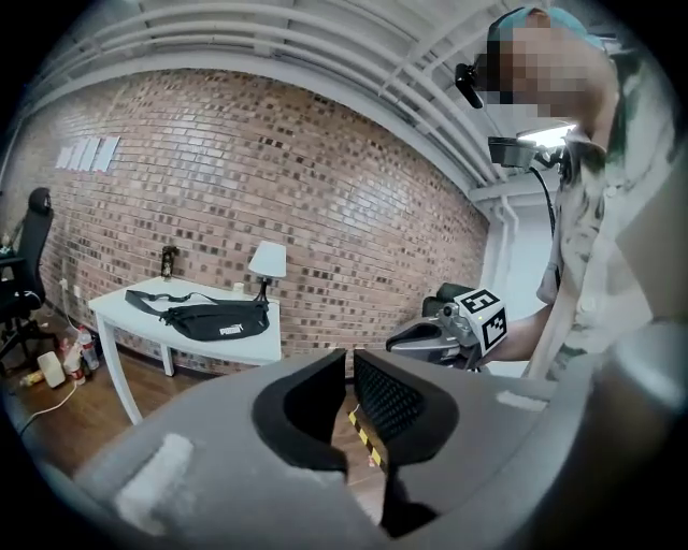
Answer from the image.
I want to know how far pixel (239, 178) is from the camera. A rough figure will do. Tell me briefly. Answer: About 807 mm from the camera.
Is pixel (415, 190) at a shallower depth than pixel (292, 236)? Return a boolean. Answer: false
Pixel (210, 285): less than 400 mm from camera? Return a boolean. Answer: false
What's the camera depth reading for pixel (366, 185)? A rough figure will do. Tell me briefly. Answer: 1149 mm.
what depth is pixel (225, 213) at
A rough figure will do. Tell me briefly. Answer: Depth: 814 mm.
Tell me the distance from the viewpoint to pixel (247, 179). A rough figure will do. Tell me briefly. Answer: Depth: 829 mm.
Could you work out the distance between pixel (225, 213) and pixel (239, 178)? A rough figure will do. Tell me briefly. Answer: The distance is about 229 mm.
